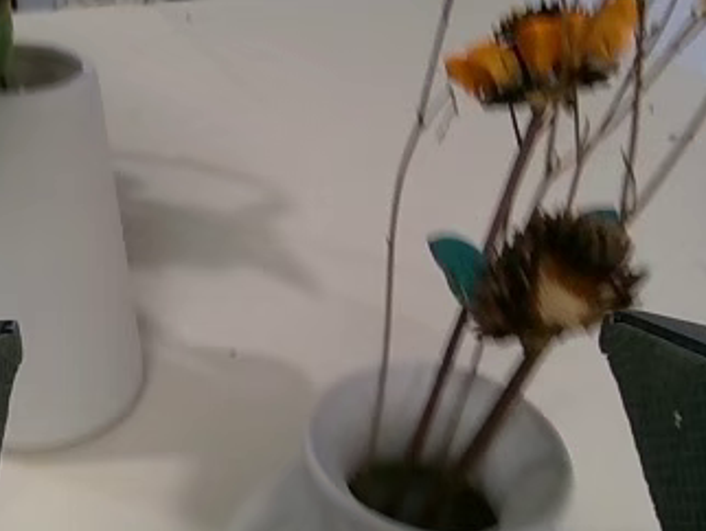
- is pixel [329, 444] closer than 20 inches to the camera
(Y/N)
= Y
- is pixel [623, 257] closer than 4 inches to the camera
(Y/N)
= N
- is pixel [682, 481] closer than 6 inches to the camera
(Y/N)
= Y
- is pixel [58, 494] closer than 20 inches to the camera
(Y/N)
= Y
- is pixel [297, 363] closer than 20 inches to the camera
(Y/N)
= Y
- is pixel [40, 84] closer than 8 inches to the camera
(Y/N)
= N
